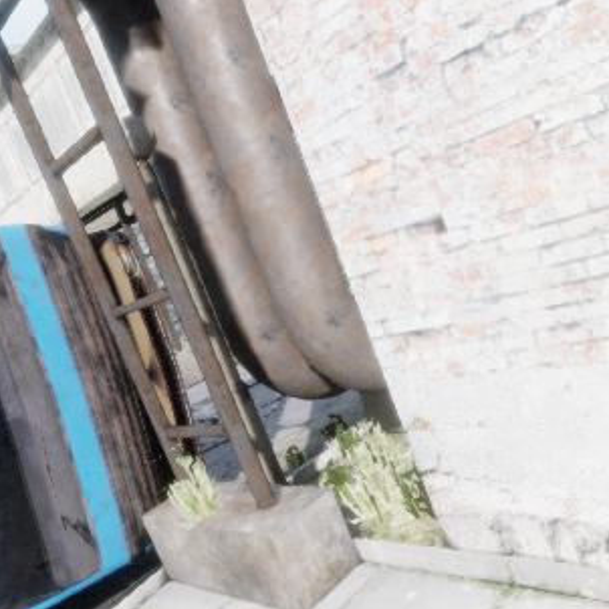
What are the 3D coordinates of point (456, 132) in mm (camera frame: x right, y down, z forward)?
(738, -810, 3048)

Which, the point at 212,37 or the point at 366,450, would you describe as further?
the point at 366,450

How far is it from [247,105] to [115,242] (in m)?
2.45

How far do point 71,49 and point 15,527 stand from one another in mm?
3890

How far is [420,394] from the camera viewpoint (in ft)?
12.4

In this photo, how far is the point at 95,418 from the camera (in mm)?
5406

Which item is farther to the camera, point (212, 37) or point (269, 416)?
point (269, 416)

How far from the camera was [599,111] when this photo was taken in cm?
255

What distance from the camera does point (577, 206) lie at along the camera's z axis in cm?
274

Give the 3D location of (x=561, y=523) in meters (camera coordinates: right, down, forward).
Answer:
(1.41, 1.20, 3.33)

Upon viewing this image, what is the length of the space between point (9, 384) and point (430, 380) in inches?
133

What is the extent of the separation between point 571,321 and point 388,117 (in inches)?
53.8

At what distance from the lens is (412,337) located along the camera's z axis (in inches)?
144

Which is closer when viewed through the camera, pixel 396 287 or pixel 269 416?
pixel 396 287

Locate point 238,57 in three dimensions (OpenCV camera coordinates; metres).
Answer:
(-0.42, -1.70, 4.65)

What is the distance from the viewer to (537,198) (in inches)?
113

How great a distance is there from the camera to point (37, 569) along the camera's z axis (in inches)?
237

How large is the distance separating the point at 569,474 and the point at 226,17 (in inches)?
146

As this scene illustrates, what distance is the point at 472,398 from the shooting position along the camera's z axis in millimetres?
3492

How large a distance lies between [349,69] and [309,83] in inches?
11.9

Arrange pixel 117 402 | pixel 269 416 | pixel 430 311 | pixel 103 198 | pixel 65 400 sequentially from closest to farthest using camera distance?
pixel 430 311, pixel 65 400, pixel 117 402, pixel 269 416, pixel 103 198

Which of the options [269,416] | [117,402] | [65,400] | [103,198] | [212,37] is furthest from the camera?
[103,198]

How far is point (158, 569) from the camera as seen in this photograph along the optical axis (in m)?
5.28
